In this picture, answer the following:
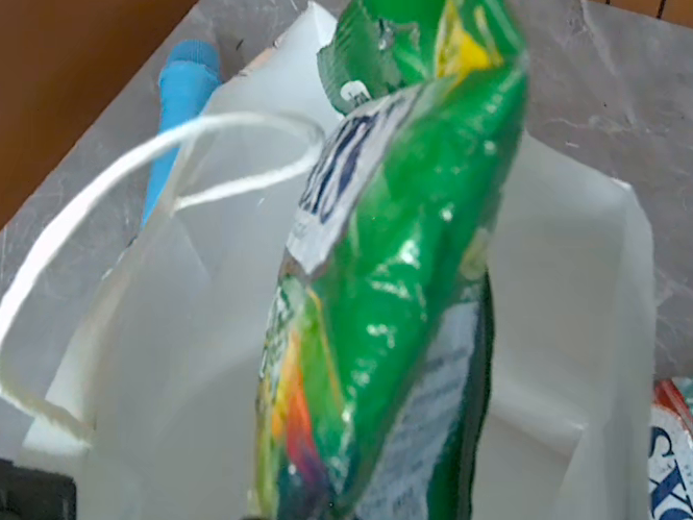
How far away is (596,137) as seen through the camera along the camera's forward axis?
494 millimetres

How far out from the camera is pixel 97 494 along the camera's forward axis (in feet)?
0.607

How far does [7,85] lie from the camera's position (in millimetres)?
530

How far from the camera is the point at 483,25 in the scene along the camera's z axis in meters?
0.080

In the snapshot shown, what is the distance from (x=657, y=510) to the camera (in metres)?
0.372

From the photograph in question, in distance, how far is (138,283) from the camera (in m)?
0.189

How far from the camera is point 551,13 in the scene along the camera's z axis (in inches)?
21.59

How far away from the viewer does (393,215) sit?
0.250 feet

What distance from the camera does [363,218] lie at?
7.9 centimetres
